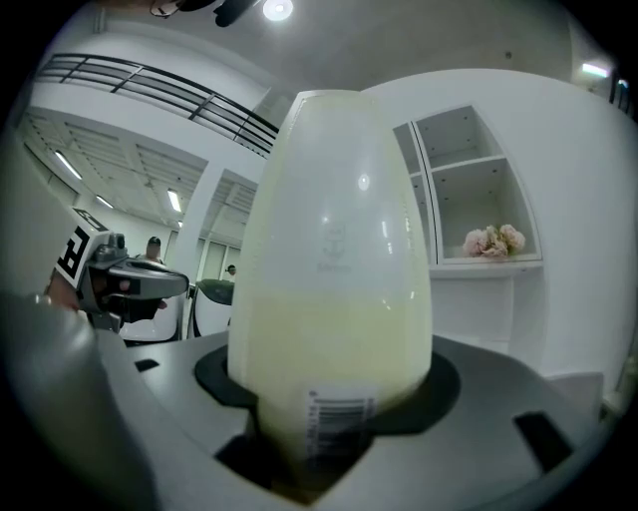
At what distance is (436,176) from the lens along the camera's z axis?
39.1 centimetres

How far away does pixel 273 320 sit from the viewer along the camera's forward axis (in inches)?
2.48

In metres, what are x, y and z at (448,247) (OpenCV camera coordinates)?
(0.505, -0.020, 0.494)

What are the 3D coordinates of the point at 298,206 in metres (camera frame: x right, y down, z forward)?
(-0.012, -0.024, 0.076)

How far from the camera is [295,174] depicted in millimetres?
80

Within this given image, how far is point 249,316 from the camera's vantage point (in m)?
0.063

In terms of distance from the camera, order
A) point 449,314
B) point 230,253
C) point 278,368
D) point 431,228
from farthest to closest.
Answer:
point 230,253 > point 449,314 > point 431,228 > point 278,368

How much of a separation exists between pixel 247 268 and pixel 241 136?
299.5 cm

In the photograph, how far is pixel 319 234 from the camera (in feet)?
0.236

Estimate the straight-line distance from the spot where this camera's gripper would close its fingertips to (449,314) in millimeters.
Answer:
624

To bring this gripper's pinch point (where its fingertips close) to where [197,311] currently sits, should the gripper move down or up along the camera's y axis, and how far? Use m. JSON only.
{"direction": "down", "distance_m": 0.360}

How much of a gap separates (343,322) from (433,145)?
863mm

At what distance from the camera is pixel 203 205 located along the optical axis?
1.355 metres

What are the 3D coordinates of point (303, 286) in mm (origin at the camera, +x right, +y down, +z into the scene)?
(-8, 16, 67)

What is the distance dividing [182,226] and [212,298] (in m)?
0.976

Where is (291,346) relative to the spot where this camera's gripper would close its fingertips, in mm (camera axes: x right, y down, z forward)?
(-6, -11, -47)

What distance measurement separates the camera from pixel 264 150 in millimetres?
2330

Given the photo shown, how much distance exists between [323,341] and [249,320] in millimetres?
35

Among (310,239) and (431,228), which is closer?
(310,239)

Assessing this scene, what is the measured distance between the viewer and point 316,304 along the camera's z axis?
0.064 m

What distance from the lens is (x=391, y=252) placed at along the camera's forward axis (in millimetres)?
69

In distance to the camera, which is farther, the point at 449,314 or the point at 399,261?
the point at 449,314

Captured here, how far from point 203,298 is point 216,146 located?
1.836m

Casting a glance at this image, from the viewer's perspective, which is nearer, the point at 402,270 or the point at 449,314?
the point at 402,270

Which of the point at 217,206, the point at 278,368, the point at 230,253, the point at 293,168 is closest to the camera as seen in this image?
the point at 278,368

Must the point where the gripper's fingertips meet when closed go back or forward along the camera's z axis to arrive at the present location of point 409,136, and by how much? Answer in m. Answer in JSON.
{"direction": "forward", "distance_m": 0.417}

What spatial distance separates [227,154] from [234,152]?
0.353 feet
